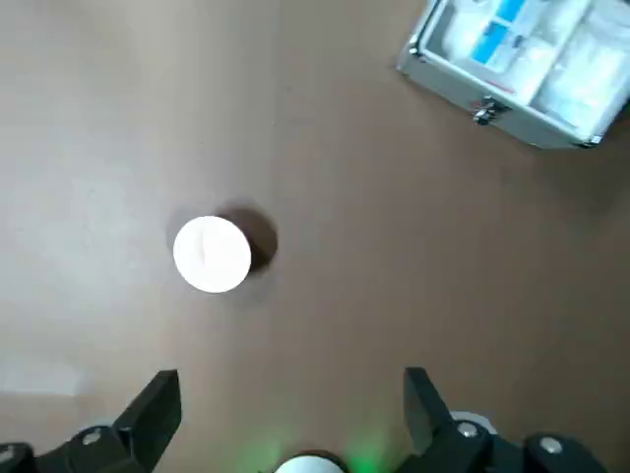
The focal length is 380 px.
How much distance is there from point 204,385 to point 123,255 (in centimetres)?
26.7

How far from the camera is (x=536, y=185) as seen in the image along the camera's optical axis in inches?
22.47

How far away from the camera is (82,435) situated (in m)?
0.10

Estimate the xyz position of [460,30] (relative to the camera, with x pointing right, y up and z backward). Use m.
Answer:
(0.173, 0.250, -0.454)

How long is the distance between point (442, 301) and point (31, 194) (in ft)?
2.27

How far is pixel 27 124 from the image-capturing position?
591mm

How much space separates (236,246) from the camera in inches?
24.15

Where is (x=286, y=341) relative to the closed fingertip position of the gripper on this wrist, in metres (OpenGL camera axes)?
(-0.041, -0.121, -0.492)

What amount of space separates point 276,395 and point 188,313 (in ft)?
0.69

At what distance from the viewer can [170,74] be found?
564mm

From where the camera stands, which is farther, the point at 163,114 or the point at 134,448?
the point at 163,114

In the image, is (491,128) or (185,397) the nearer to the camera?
(491,128)

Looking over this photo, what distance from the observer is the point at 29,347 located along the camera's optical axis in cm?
67.5

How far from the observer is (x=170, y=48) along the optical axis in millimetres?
556

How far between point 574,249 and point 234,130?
55.6 cm

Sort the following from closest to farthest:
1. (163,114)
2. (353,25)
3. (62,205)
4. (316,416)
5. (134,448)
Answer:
(134,448) → (353,25) → (163,114) → (62,205) → (316,416)

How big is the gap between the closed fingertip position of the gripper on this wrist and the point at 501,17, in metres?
0.46

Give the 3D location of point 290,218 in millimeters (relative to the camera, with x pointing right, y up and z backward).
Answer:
(-40, 31, -602)

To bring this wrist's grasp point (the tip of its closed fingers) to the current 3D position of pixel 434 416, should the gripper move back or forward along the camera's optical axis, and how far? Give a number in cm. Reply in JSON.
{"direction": "back", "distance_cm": 5.0}

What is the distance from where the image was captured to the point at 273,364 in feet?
2.16

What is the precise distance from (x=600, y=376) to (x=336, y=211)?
524mm

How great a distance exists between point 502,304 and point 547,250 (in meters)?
0.11

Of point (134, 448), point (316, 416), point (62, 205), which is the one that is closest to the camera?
point (134, 448)

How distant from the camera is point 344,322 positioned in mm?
635

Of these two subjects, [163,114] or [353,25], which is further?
[163,114]

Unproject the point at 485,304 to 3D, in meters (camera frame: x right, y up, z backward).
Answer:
(0.275, -0.107, -0.616)

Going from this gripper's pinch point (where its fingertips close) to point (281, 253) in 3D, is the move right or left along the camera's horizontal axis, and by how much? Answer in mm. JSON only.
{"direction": "left", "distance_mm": 48}
